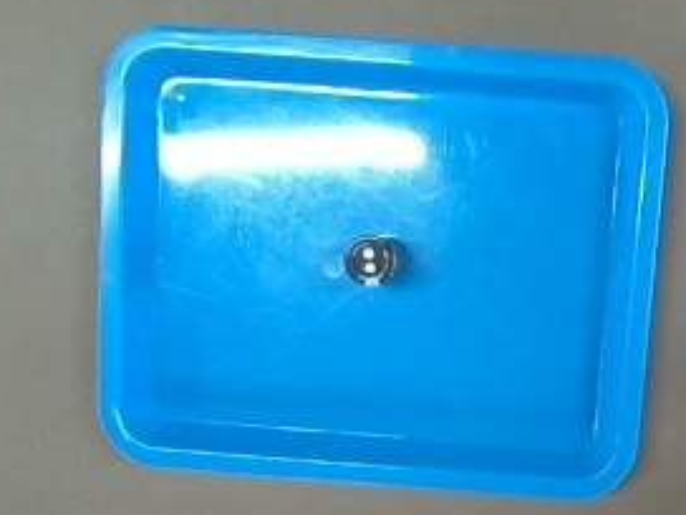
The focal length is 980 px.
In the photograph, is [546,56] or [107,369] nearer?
[546,56]

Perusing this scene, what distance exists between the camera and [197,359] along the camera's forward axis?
2.097 ft

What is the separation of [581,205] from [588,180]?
1.6 centimetres

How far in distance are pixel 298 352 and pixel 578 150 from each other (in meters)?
0.215

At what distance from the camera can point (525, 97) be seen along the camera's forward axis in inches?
23.45

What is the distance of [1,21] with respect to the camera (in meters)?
0.651

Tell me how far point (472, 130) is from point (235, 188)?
150mm

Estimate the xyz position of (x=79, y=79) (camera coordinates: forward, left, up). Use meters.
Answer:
(0.644, 0.157, 0.106)

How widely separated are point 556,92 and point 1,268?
0.363m

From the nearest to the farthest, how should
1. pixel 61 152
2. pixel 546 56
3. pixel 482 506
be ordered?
pixel 546 56 → pixel 482 506 → pixel 61 152

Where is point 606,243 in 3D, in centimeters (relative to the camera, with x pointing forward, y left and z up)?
(59.2, -16.2, 0.9)

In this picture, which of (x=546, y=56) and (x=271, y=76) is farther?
(x=271, y=76)

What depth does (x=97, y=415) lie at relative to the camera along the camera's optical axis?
65.1cm

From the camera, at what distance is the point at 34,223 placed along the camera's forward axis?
65.3 cm

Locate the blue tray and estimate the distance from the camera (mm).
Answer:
(382, 369), 618 mm

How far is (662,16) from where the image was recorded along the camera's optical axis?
22.86 inches

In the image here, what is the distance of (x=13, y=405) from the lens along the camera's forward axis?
660 millimetres

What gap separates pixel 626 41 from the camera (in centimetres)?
58.5
